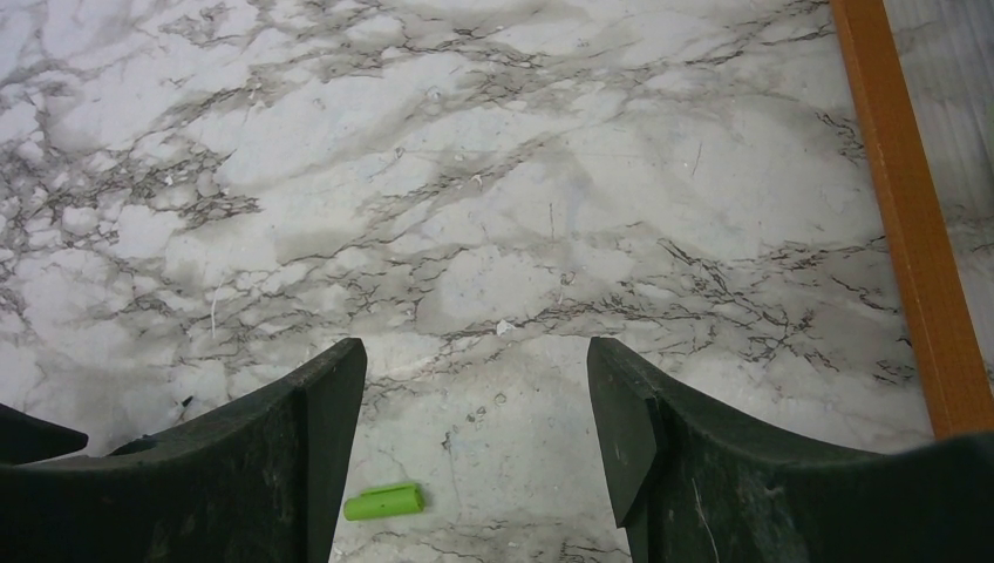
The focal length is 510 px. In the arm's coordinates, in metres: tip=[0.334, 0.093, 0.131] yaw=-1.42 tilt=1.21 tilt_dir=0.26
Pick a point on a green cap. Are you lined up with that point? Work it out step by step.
Green cap: pixel (385, 501)
Where the gripper would land if it went straight down: (549, 391)
Offset right in the picture ≈ -0.085 m
Offset up in the picture ≈ -0.052 m
Picture right, in the arm's axes = (cos(yaw), sin(yaw)) = (cos(-1.42), sin(-1.42)) = (0.150, -0.989)
Picture up, in the arm's axes = (-sin(yaw), cos(yaw)) = (0.989, 0.150)
Move = offset right × picture right + offset up × picture up = -0.085 × (0.150, -0.989) + (-0.052) × (0.989, 0.150) = (-0.064, 0.076) m
New position = tip + move = (0.334, 0.093) + (-0.064, 0.076) = (0.270, 0.169) m
Distance to move = √((-0.064)² + 0.076²) = 0.099 m
Lined up (within 0.02 m)? 0.099 ≥ 0.02, so no
